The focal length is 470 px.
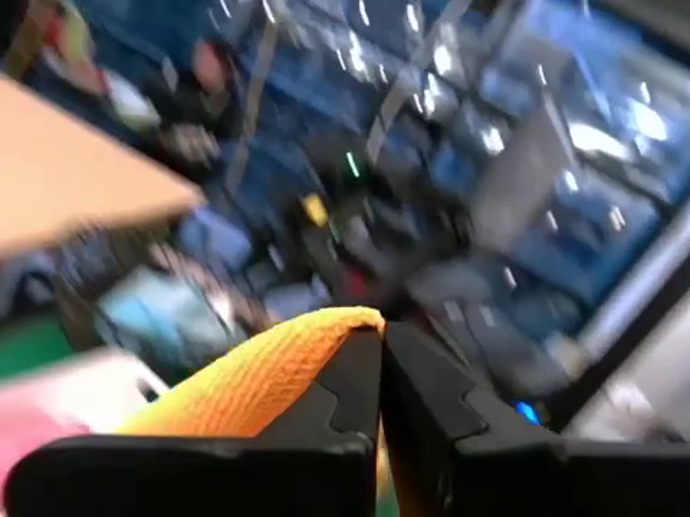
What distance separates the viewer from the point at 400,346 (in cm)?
9.0

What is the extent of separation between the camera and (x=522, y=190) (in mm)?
1180

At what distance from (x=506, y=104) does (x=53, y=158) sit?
291.9 cm

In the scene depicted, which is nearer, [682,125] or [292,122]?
[682,125]

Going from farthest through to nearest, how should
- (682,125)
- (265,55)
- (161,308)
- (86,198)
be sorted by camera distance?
(265,55) → (682,125) → (86,198) → (161,308)

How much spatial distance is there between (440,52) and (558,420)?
9.943ft

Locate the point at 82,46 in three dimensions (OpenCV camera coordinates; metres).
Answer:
(-1.441, -1.163, 2.473)

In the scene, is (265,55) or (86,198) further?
(265,55)

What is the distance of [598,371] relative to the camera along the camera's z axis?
26.15 inches

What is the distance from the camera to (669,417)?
2.877 m

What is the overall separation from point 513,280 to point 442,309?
238.3 centimetres

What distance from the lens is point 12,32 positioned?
1.948 metres

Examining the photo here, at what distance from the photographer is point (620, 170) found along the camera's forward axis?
302.5 centimetres

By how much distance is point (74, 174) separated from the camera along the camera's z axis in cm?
100.6

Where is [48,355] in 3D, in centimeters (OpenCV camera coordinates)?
(-36.8, 12.0, 55.3)

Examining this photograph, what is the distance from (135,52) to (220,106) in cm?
128.2

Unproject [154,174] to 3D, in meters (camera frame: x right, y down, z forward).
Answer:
(-0.533, -0.234, 1.273)

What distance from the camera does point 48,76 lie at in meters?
2.009

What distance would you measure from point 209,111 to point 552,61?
87.86 inches

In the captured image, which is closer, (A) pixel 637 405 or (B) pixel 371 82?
(A) pixel 637 405

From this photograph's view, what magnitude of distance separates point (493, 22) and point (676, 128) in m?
1.300

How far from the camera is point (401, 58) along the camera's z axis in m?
3.262

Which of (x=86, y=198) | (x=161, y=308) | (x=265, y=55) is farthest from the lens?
(x=265, y=55)
